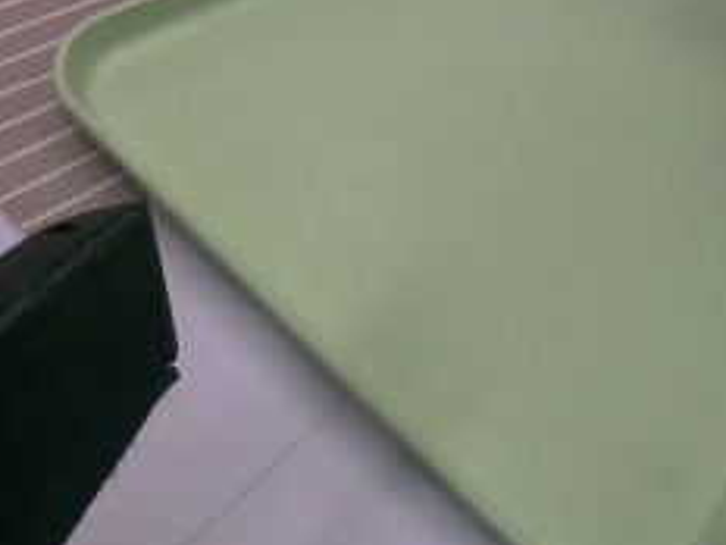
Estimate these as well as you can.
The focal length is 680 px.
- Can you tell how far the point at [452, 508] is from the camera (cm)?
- Close to 18.4 cm.
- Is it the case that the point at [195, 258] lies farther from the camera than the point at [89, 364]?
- Yes.
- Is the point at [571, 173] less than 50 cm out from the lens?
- Yes.
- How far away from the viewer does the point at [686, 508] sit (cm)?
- It's roughly 18.7 cm from the lens.
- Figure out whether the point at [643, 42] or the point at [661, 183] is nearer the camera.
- The point at [661, 183] is closer to the camera.
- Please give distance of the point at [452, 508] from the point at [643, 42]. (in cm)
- Approximately 23.4 cm.
